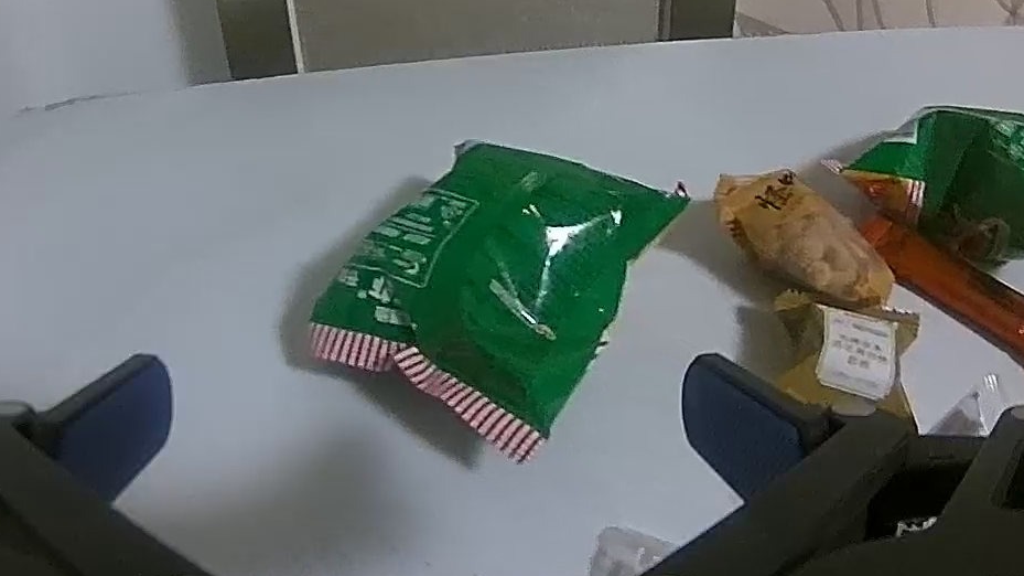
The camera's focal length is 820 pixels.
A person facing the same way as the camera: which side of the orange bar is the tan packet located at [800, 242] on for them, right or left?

left

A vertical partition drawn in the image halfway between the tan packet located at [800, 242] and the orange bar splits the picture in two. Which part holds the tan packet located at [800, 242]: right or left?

left

